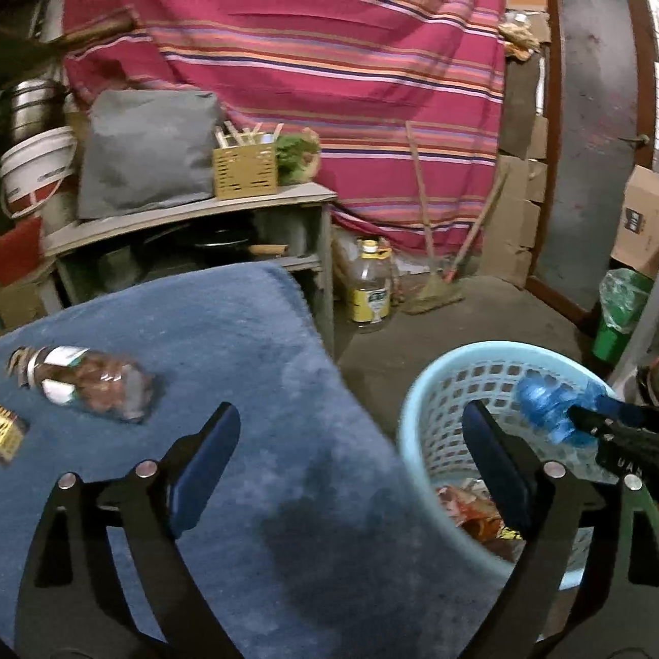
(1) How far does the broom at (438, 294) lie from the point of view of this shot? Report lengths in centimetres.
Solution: 135.6 centimetres
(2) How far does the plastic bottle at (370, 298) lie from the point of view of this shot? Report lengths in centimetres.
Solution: 110.7 centimetres
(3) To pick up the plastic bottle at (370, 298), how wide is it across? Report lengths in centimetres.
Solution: 14.6 centimetres
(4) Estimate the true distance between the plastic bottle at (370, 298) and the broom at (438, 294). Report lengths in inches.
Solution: 16.1 inches
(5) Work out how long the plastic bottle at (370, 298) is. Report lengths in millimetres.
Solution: 339 millimetres
